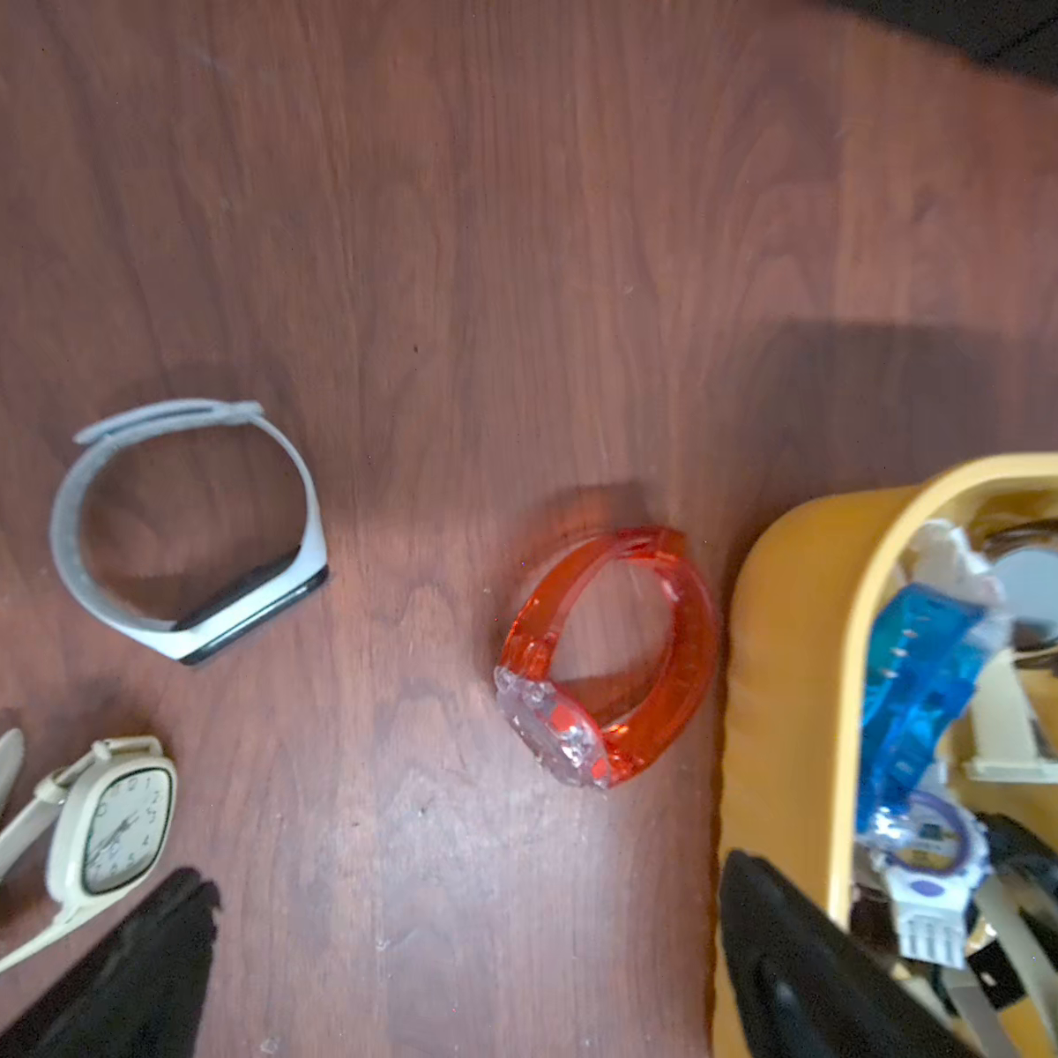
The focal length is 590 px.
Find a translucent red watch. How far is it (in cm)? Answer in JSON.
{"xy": [590, 755], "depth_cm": 16.7}
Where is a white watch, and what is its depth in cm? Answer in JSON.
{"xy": [108, 799], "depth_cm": 15.0}
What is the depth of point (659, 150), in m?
0.193
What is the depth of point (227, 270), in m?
0.168
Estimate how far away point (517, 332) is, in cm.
18.8
